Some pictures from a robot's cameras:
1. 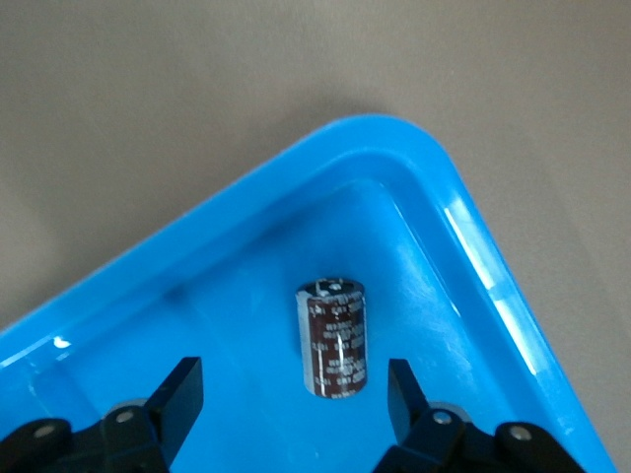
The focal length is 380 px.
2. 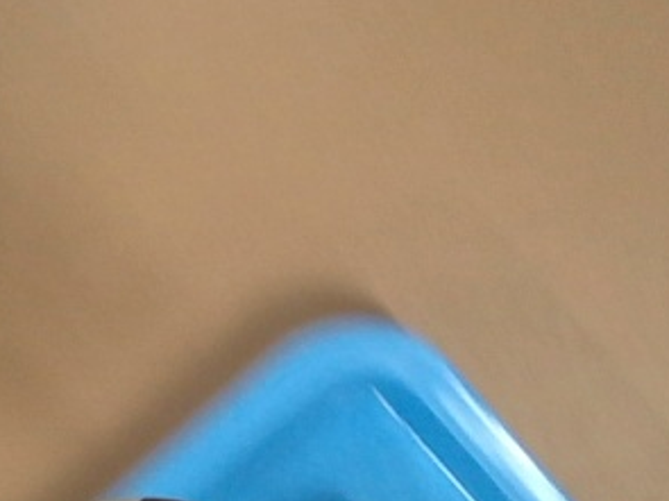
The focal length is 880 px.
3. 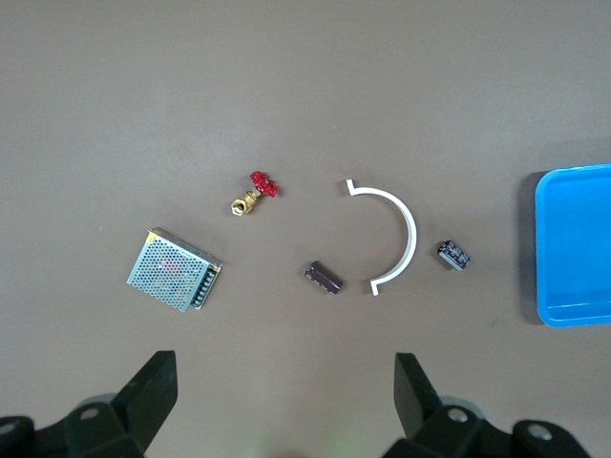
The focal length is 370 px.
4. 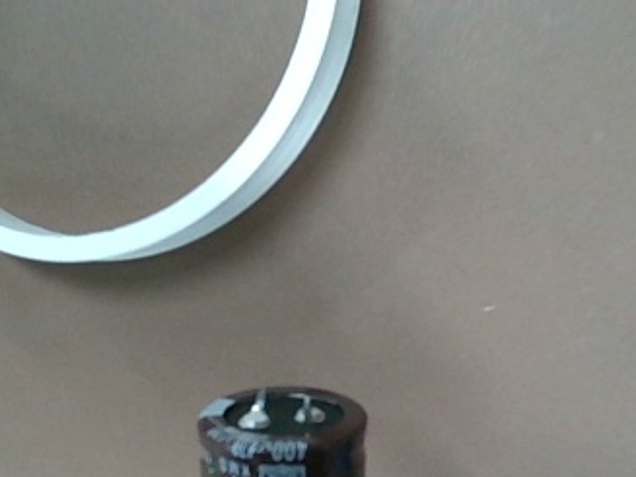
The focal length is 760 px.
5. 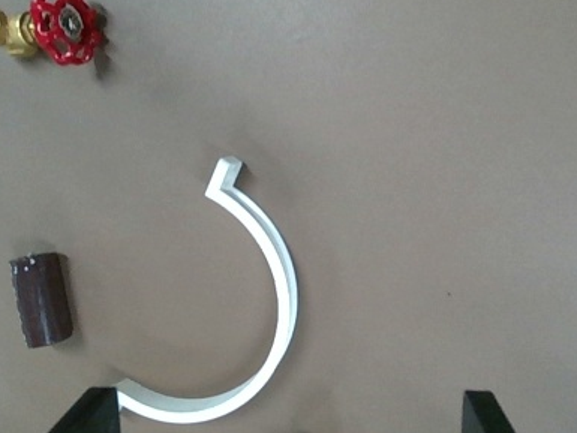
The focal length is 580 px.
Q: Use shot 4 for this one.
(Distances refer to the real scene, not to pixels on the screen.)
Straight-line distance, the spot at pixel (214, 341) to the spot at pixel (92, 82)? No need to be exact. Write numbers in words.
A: three inches
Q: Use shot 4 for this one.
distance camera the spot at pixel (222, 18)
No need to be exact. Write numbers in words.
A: nine inches
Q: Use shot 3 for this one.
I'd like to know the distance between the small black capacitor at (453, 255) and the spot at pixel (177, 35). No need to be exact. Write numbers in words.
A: twenty-two inches
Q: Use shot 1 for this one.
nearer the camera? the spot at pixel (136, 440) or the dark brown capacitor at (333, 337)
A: the spot at pixel (136, 440)
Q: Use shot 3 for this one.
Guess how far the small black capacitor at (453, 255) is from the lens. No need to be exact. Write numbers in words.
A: twenty-four inches
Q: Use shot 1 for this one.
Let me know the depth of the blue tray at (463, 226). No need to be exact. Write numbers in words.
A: six inches
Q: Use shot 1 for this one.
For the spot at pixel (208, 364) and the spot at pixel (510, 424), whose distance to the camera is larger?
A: the spot at pixel (208, 364)
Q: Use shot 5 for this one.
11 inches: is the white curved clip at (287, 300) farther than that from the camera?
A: yes
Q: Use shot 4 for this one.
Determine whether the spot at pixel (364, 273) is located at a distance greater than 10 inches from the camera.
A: no
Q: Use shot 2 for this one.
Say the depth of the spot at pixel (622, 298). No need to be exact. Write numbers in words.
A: twelve inches
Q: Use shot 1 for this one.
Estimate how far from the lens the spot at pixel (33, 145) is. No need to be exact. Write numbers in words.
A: seven inches
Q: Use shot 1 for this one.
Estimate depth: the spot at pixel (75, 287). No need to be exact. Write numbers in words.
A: six inches
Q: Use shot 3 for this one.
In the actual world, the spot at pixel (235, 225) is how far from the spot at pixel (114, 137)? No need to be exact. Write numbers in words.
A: ten inches
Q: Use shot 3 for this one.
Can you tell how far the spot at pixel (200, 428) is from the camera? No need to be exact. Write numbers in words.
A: twenty-seven inches
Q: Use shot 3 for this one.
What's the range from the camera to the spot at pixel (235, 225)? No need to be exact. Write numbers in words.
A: twenty-five inches
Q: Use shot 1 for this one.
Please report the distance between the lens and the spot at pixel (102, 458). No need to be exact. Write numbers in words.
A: four inches
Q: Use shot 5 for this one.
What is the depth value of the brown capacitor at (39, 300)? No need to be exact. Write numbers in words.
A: sixteen inches
